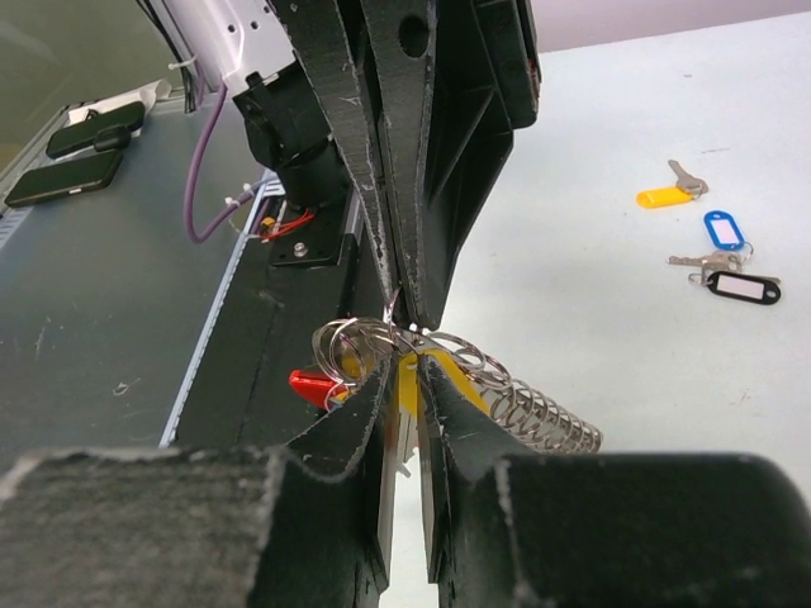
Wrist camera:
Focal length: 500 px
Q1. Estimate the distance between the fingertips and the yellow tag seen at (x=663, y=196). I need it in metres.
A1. Around 0.393 m

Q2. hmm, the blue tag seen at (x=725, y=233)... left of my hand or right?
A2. Right

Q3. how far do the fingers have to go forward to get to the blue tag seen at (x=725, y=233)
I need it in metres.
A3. Around 0.223 m

